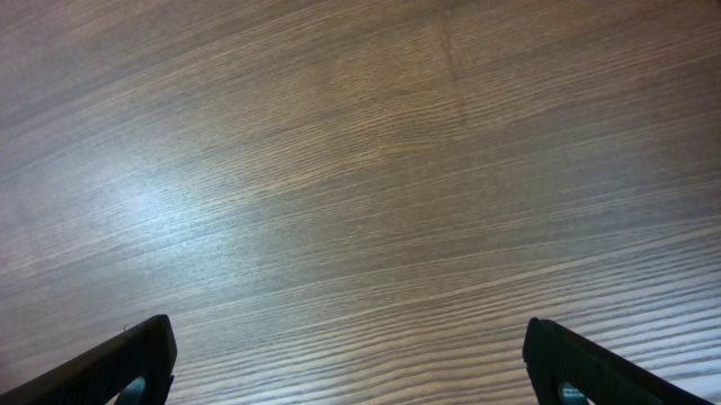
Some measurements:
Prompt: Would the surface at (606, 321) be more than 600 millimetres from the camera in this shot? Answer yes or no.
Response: No.

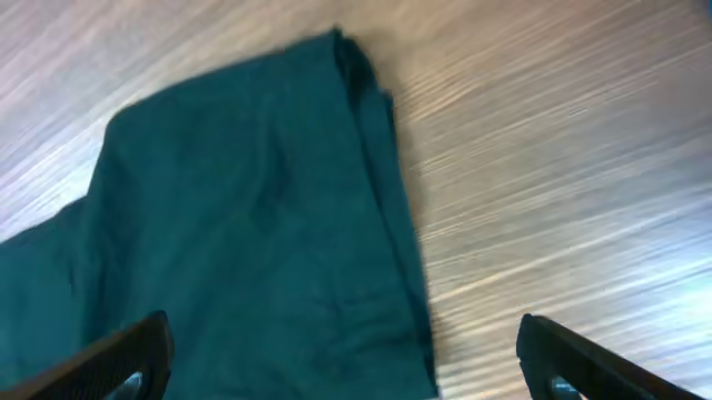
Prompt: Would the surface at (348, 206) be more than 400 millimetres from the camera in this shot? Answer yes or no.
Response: No.

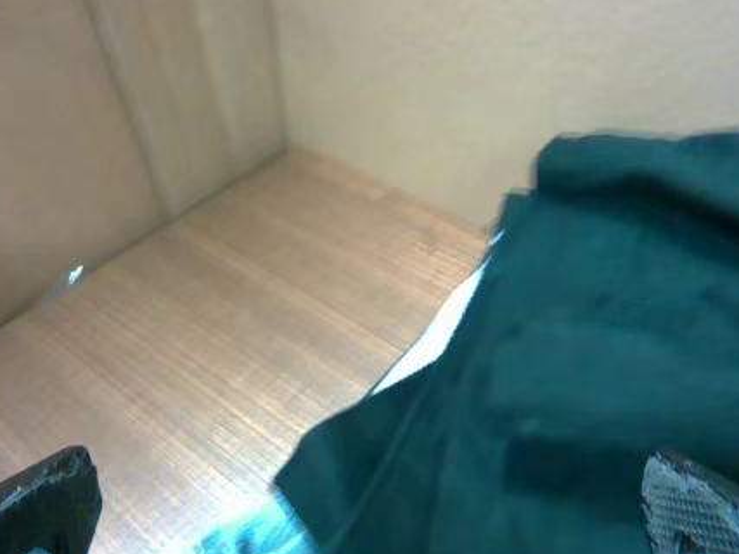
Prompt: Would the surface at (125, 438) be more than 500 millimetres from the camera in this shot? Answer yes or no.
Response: No.

